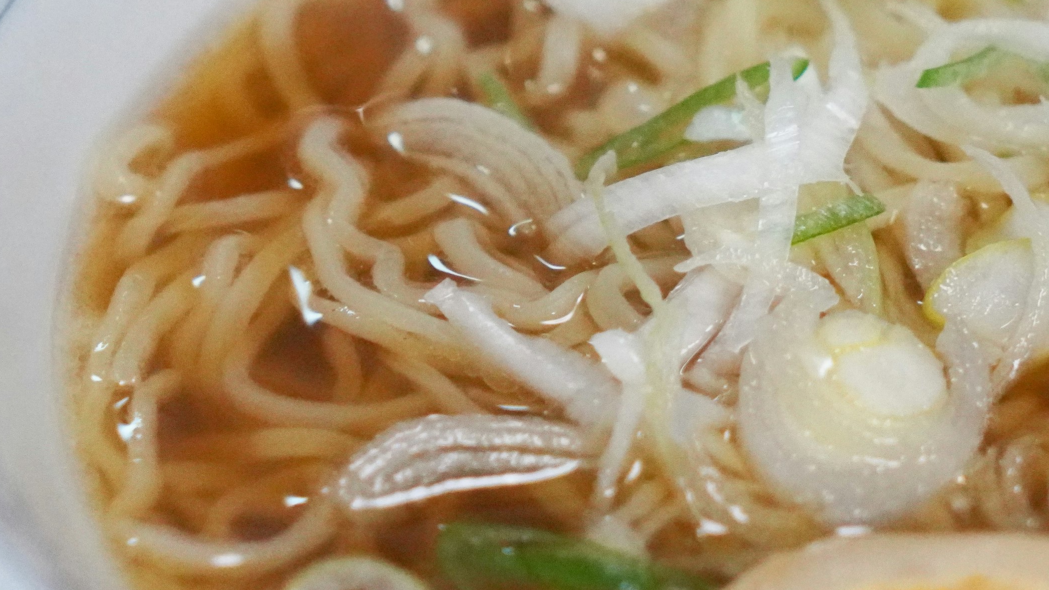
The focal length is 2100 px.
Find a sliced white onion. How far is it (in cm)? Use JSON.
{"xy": [736, 164], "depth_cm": 17.0}
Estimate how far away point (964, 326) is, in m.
0.164
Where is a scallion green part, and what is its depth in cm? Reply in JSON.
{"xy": [565, 569], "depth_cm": 14.9}
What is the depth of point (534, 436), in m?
0.158
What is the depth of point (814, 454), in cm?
15.5
